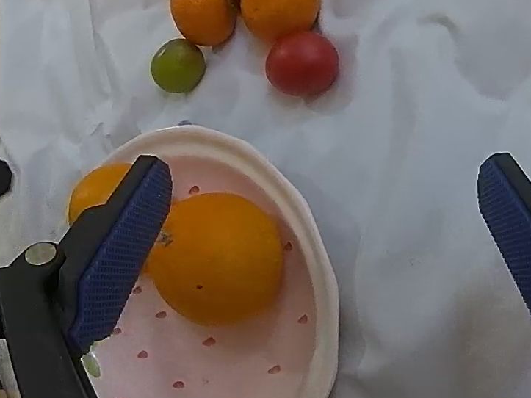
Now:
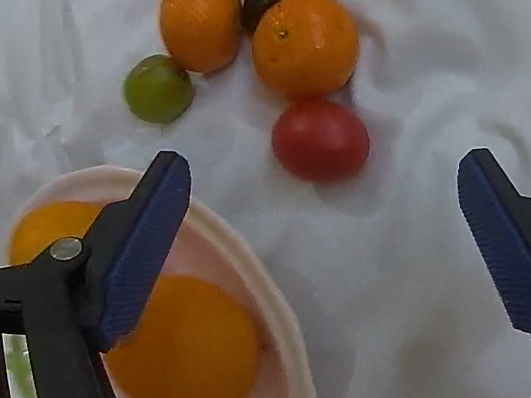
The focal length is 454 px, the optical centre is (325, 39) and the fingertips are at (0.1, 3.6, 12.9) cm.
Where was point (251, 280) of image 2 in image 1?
[268, 183]
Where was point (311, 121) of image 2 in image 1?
[290, 46]
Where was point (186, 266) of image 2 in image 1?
[220, 187]
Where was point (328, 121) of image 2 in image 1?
[304, 44]
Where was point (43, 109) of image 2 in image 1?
[87, 115]
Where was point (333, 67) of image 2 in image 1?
[301, 8]
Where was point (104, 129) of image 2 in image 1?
[139, 112]
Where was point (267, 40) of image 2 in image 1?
out of view
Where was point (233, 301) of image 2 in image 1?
[259, 209]
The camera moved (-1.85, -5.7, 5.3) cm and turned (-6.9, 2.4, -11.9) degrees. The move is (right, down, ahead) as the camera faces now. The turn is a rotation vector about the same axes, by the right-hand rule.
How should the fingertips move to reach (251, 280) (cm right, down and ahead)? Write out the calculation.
In image 1: (268, 183)
Lens distortion: too large to triangulate
Depth by eye ≈ 15.5 cm
Right of the camera ≈ -2.8 cm
Down from the camera ≈ 9.2 cm
From the fingertips = (right, down, depth) - fingertips = (-2.8, 9.2, 15.5) - (0.1, 3.6, 12.9) = (-2.9, 5.6, 2.6) cm
Between the fingers? no
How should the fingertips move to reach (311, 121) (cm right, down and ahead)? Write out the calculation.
In image 1: (290, 46)
Lens distortion: small
Corrected for the turn = (290, 46) rotated by (6.9, -2.4, 11.9) degrees = (276, -18)
Parallax in y = -18 - 121 = -139 px
Pixels from centre = -18 - 39 = -57 px
Depth = (focal length × move down - pixels from centre × move ahead) / parallax = (454 × (-5.7) - (-57) × 5.3) / (-139) = (-2587.8 - (-302.1)) / (-139) = -2285.7 / (-139) = 16.4 cm
Right of the camera = (x - centre x) × depth / focal length = (311 - 325) × 16.4 / 454 = -0.5 cm
Down from the camera = (y - centre y) × depth / focal length = (121 - 39) × 16.4 / 454 = 3.0 cm
From the fingertips = (right, down, depth) - fingertips = (-0.5, 3.0, 16.4) - (0.1, 3.6, 12.9) = (-0.6, -0.6, 3.5) cm
Between the fingers? no
